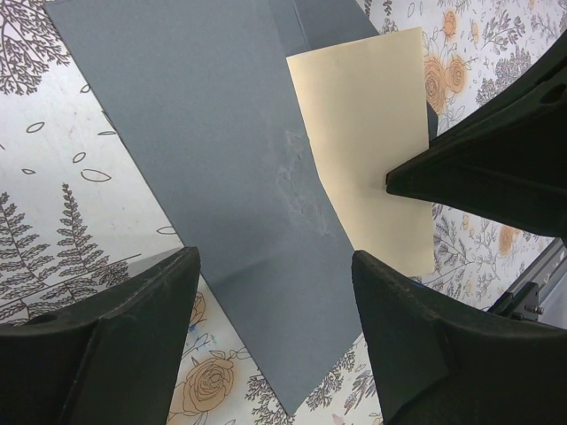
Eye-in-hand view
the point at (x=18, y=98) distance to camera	11.0cm
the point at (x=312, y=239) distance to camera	19.7cm
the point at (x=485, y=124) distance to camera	15.4cm
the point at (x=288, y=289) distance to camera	18.9cm
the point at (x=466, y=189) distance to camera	17.1cm
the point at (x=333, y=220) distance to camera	20.5cm
